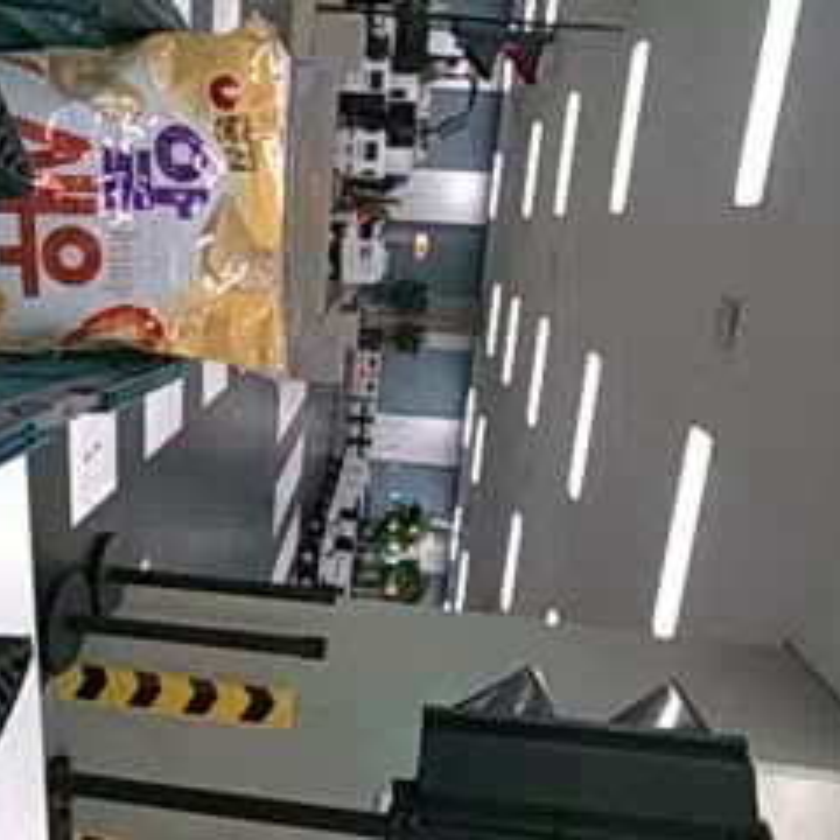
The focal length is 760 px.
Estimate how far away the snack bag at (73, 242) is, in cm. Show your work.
Real size ~ 14.6 cm
Edges: (73, 50), (73, 348)
Size in pixels = 348 - 50 = 298 px
Depth = focal length * real size / size in pixels = 760 * 14.6 / 298 = 37.2 cm
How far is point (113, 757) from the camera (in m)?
2.608
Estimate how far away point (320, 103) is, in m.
6.993
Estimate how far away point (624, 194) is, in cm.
588.8
